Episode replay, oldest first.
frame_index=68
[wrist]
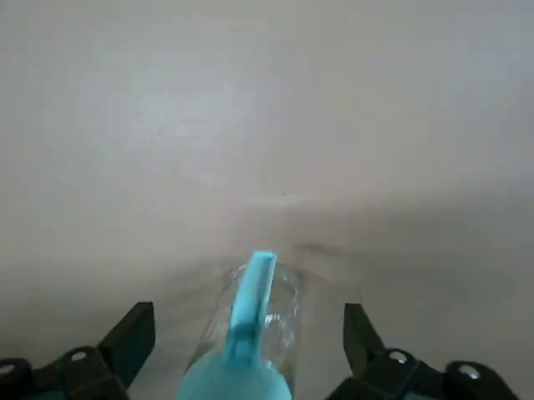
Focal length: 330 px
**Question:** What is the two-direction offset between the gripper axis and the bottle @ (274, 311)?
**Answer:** right 1.1 cm, then down 8.4 cm

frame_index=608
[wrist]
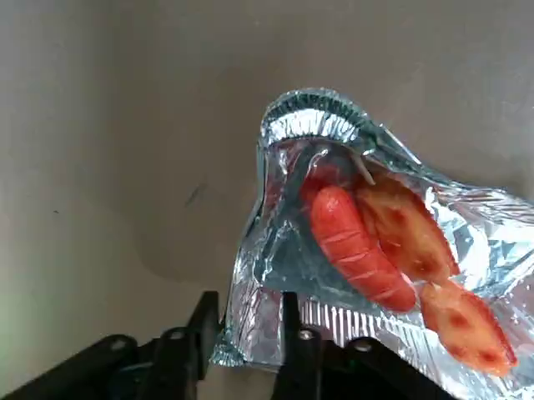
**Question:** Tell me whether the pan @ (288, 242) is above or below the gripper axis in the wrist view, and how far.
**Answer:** up 2.6 cm

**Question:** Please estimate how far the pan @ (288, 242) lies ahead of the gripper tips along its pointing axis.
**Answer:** 3.1 cm

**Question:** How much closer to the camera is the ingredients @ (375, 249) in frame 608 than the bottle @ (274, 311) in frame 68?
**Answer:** 15.8 cm

